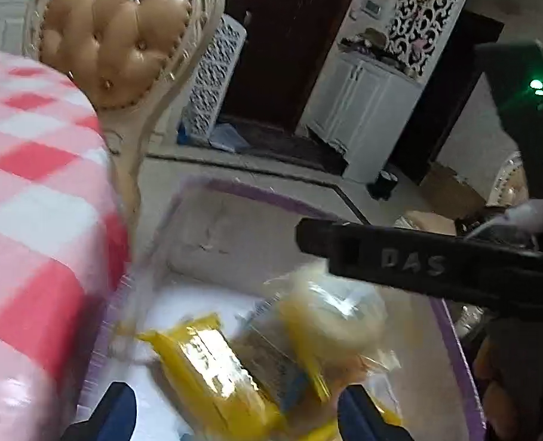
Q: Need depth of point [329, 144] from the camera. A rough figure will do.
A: 122 in.
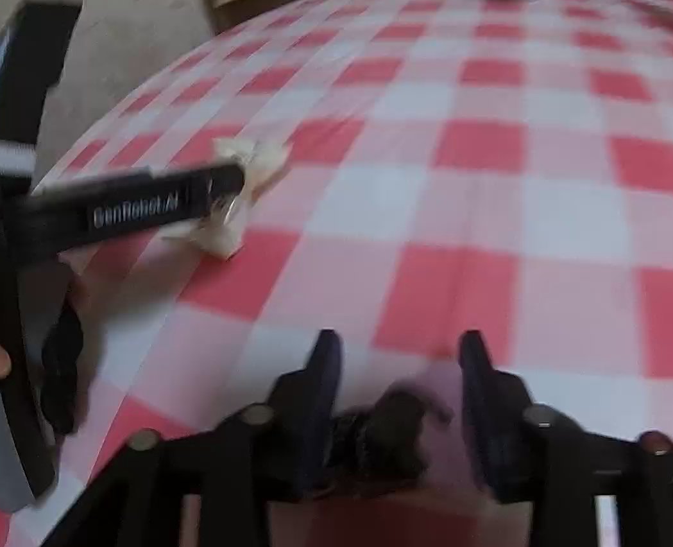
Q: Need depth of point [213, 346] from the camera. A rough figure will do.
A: 7 in.
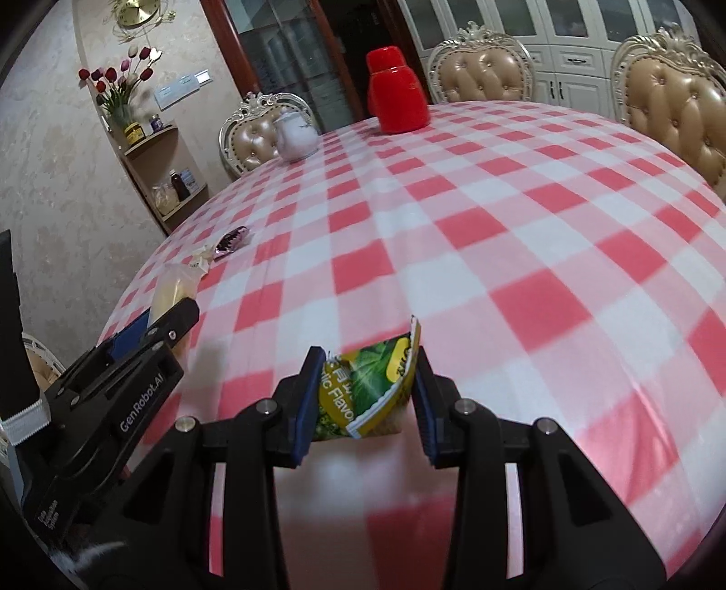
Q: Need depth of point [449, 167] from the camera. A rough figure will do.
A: 14 in.
